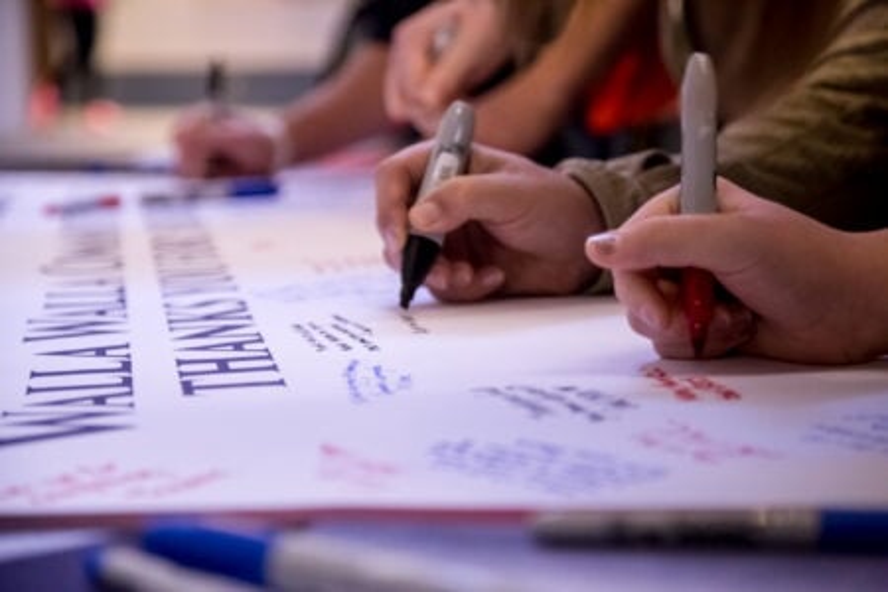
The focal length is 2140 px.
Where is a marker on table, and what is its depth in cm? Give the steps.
Location: (699, 184)
Edges: (699, 54), (699, 354)
Span in the image = 354 − 54 = 300 px
Actual span ≈ 12.8 cm
Distance = focal length × actual span / span in the image = 2140 × 12.8 / 300 = 91.3 cm
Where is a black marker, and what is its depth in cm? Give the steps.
Location: (431, 180)
Edges: (403, 306), (464, 103)
Span in the image = √((464 − 403)² + (306 − 103)²) = 212 px
Actual span ≈ 10.5 cm
Distance = focal length × actual span / span in the image = 2140 × 10.5 / 212 = 106.0 cm
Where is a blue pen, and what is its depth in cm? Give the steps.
Location: (235, 188)
Edges: (188, 192), (279, 188)
Span in the image = √((279 − 188)² + (192 − 188)²) = 91 px
Actual span ≈ 7.0 cm
Distance = focal length × actual span / span in the image = 2140 × 7.0 / 91 = 164.6 cm
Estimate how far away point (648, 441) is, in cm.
81.5
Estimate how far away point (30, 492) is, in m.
0.763
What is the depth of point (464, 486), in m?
0.762
